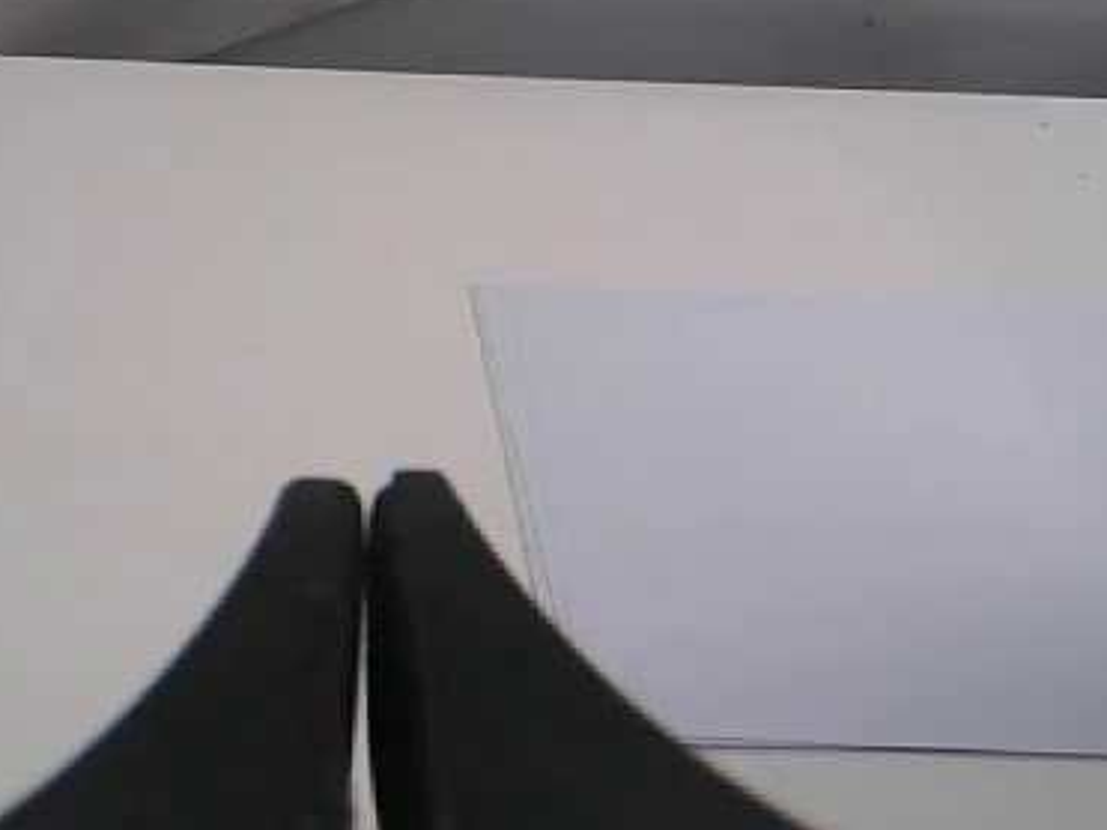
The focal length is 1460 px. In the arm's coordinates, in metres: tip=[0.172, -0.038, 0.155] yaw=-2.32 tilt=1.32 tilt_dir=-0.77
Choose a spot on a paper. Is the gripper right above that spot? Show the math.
Paper: pixel (974, 523)
Where the gripper would land: below the picture
Error right in the picture ≈ 0.200 m
Error up in the picture ≈ 0.240 m
Picture right, in the arm's axes = (cos(yaw), sin(yaw)) = (cos(-2.32), sin(-2.32)) = (-0.681, -0.732)
Picture up, in the arm's axes = (-sin(yaw), cos(yaw)) = (0.732, -0.681)
Move = error right * picture right + error up * picture up = 0.200 * (-0.681, -0.732) + 0.240 * (0.732, -0.681) = (0.039, -0.310) m
Target = tip + move = (0.172, -0.038) + (0.039, -0.310) = (0.211, -0.348) m
Length of the move = sqrt(0.039^2 + (-0.310)^2) = 0.312 m
Lined up (within 0.02 m)? 0.312 >= 0.02, so no
